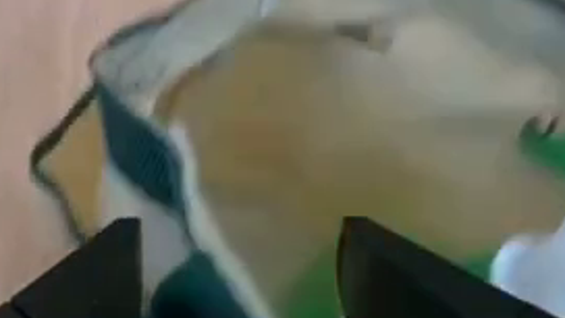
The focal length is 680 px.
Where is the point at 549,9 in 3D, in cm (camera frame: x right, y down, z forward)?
(8.1, -4.7, 22.2)

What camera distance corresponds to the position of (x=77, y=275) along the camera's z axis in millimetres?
80

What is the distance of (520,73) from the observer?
0.761ft

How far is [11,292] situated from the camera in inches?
9.97

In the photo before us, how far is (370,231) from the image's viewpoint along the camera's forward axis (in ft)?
0.336

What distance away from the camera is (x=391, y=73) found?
0.786 feet

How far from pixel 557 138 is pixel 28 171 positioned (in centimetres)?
20.2

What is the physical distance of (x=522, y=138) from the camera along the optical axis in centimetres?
24.2

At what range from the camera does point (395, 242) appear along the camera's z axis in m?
0.099

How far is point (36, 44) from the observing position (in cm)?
31.0

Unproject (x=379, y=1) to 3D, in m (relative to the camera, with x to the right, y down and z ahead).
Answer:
(0.030, -0.051, 0.221)

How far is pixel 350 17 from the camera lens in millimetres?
225

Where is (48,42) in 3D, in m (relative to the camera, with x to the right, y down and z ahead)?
(-0.114, -0.057, 0.313)
